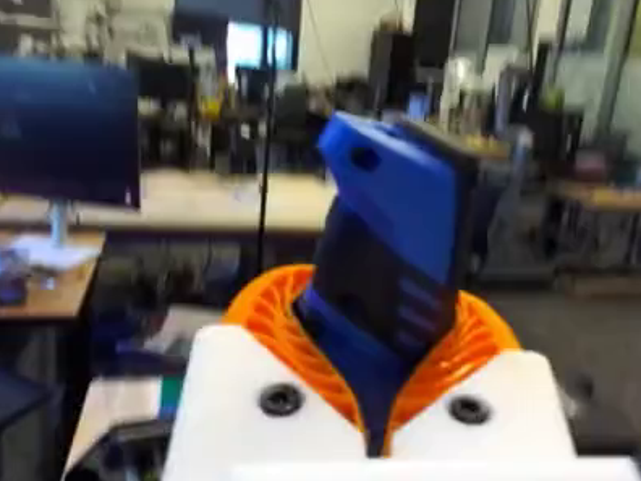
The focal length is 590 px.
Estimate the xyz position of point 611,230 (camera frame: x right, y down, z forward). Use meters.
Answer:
(2.295, -0.077, 4.524)

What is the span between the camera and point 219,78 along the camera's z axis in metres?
4.184

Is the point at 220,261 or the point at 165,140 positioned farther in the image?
the point at 165,140

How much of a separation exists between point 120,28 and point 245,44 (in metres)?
0.830

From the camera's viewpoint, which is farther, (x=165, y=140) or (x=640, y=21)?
(x=640, y=21)

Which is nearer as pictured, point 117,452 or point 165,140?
point 117,452

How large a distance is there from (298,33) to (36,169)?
11.263ft

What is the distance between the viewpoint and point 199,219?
8.124 ft

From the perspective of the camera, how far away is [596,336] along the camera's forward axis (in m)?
3.340

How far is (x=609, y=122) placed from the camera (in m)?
4.926

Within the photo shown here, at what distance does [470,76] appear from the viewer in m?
4.781

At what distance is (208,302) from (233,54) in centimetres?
202.0

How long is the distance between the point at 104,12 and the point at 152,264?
6.322ft

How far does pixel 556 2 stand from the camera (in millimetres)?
4700

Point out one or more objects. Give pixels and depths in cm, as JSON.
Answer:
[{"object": "monitor", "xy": [34, 130], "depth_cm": 178.2}]

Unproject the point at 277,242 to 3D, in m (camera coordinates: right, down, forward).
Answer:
(-0.182, 0.007, 2.569)

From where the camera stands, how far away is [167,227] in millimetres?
2394

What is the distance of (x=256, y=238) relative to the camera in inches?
98.75
